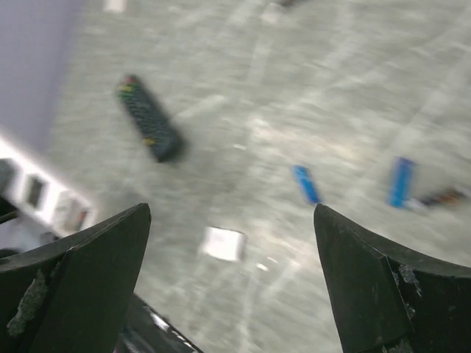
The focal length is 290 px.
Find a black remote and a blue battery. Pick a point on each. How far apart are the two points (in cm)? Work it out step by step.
Black remote: pixel (159, 135), depth: about 39.8 cm
Blue battery: pixel (405, 165), depth: about 24.9 cm
Offset across the image: about 25.8 cm
Depth offset = 39.8 - 24.9 = 14.9 cm
Distance = sqrt(offset across the image^2 + depth offset^2) = sqrt(25.8^2 + 14.9^2) = 29.8 cm
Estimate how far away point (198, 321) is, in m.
0.363
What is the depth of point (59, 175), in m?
0.257
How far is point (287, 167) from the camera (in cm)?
31.6
